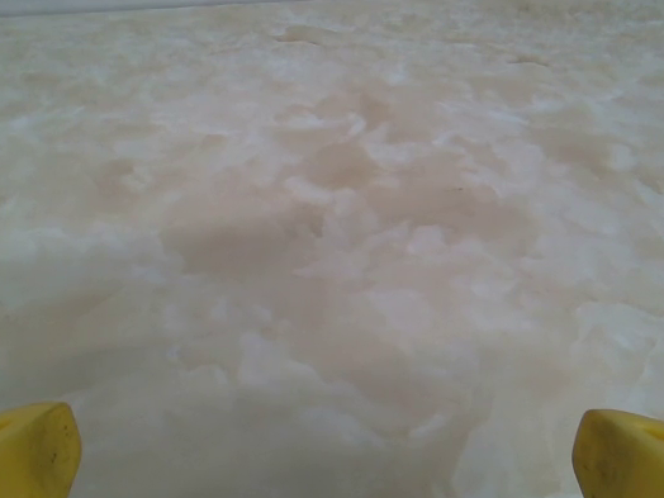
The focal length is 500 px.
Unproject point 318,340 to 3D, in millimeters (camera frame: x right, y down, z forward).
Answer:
(-5, 34, 185)

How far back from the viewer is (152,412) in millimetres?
163

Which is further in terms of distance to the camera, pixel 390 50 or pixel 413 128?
pixel 390 50

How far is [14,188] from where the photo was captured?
9.09 inches

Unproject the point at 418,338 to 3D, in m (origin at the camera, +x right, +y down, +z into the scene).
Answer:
(0.033, 0.034, 0.188)

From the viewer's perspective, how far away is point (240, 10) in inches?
14.79

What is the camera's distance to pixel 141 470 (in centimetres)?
15.0

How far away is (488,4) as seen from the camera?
0.407 meters

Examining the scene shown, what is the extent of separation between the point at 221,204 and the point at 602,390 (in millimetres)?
173

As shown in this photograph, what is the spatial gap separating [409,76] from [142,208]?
0.624 feet

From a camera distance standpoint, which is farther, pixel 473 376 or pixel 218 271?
pixel 218 271

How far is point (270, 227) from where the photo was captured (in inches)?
8.80

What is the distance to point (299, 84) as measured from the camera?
0.308 metres

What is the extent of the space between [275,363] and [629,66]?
0.331 m

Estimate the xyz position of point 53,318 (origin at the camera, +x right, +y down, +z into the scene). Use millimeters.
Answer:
(-105, 26, 184)

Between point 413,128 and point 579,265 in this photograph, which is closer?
point 579,265

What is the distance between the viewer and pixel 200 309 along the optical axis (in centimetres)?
19.2

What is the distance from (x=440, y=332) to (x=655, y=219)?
0.442 feet

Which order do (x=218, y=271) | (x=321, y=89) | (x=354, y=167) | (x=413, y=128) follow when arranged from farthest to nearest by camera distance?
(x=321, y=89) > (x=413, y=128) > (x=354, y=167) > (x=218, y=271)

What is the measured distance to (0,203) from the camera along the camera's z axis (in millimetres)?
224

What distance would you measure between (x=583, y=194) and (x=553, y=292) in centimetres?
7.2

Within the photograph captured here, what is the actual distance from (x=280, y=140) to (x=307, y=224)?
0.066 meters

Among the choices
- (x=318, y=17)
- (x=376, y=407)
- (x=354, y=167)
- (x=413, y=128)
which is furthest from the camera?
(x=318, y=17)
